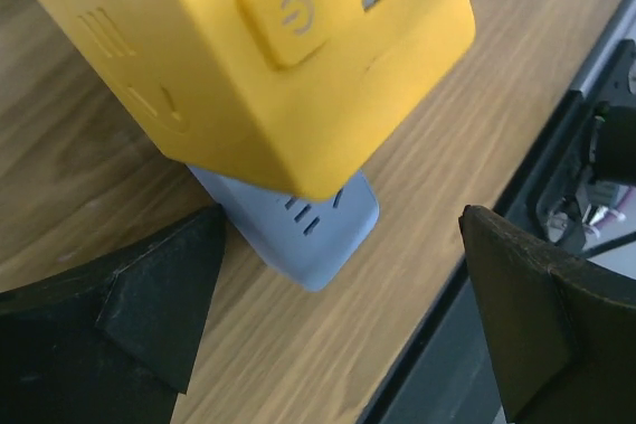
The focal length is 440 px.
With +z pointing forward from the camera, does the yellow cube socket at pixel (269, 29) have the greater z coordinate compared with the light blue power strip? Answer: no
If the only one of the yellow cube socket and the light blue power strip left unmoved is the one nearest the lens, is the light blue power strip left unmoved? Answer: no
